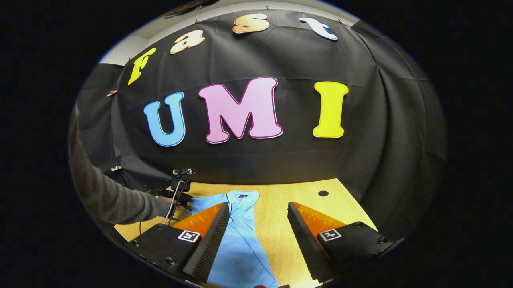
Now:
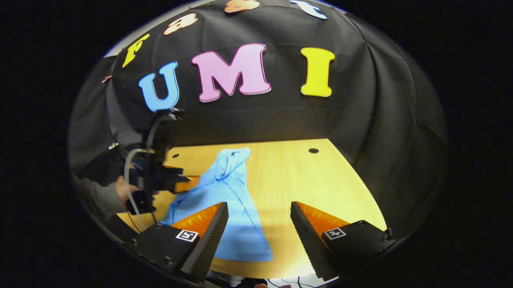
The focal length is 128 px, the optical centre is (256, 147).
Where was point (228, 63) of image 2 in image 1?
[237, 100]
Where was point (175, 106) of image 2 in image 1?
[181, 143]
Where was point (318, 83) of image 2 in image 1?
[331, 123]
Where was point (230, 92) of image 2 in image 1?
[239, 135]
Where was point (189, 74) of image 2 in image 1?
[196, 108]
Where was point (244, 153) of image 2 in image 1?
[252, 196]
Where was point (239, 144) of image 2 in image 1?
[247, 186]
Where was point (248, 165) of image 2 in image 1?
[256, 210]
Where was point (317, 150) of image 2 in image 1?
[327, 192]
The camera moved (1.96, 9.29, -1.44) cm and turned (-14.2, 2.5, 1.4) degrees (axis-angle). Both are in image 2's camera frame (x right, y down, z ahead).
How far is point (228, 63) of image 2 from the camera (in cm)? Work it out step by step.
Same point in image 1: (237, 100)
Lens distortion: too large to triangulate
Depth by eye: about 45.4 cm
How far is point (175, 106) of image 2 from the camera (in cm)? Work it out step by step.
Same point in image 1: (181, 143)
Lens distortion: too large to triangulate
Depth by eye: about 57.7 cm
